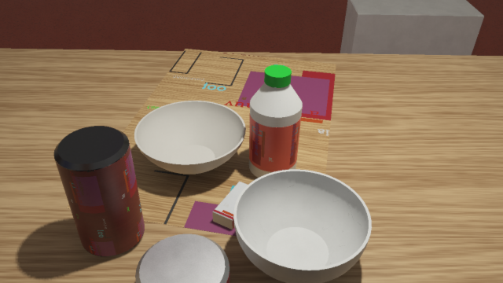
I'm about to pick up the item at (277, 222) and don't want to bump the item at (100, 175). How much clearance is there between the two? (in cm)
9.8 cm
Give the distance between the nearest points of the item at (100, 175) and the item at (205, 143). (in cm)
4.6 cm
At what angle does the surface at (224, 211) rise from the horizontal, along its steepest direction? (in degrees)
1°
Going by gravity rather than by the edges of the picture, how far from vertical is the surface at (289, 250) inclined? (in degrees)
90°
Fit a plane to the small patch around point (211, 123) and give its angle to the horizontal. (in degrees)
49°
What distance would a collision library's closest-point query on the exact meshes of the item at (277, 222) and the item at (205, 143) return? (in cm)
6.3 cm
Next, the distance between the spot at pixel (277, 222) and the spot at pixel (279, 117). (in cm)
11.5 cm
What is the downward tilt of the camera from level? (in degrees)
37°
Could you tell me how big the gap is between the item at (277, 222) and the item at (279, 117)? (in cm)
4.9 cm
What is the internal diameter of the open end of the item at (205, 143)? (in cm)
13.2 cm
